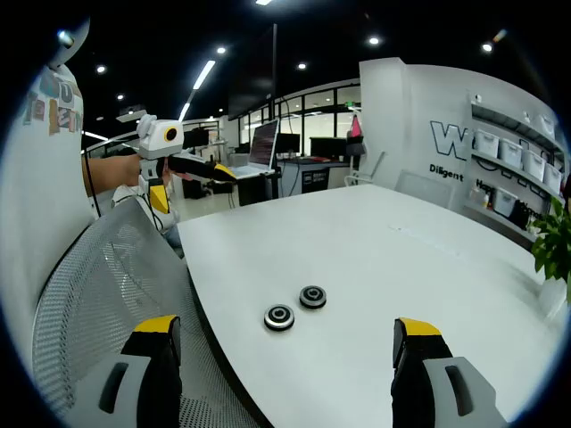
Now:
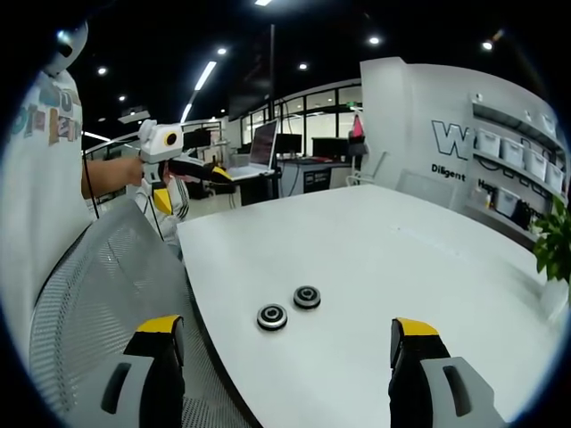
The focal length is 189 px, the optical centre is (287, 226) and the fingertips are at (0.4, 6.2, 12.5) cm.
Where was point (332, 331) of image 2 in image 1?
[338, 331]
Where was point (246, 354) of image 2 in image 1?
[253, 355]
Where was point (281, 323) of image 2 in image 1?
[288, 323]
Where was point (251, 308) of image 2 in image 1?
[256, 308]
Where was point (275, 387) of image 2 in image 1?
[283, 388]
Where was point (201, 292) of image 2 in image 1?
[204, 293]
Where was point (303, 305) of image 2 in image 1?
[309, 305]
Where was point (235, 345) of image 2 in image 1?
[242, 346]
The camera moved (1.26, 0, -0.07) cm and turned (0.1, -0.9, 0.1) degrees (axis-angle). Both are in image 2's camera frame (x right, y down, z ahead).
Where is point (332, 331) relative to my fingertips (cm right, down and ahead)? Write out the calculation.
Match in image 1: (338, 331)
Lens distortion: too large to triangulate
Depth by eye ≈ 23.3 cm
Right of the camera ≈ 6.3 cm
Down from the camera ≈ 14.9 cm
From the fingertips = (right, down, depth) - fingertips = (6.3, 14.9, 23.3) - (0.4, 6.2, 12.5) = (5.9, 8.7, 10.8) cm
Between the fingers? no
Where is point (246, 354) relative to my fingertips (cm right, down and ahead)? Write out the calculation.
Match in image 1: (253, 355)
Lens distortion: too large to triangulate
Depth by eye ≈ 19.8 cm
Right of the camera ≈ -5.3 cm
Down from the camera ≈ 16.4 cm
From the fingertips = (right, down, depth) - fingertips = (-5.3, 16.4, 19.8) - (0.4, 6.2, 12.5) = (-5.7, 10.2, 7.3) cm
Between the fingers? no
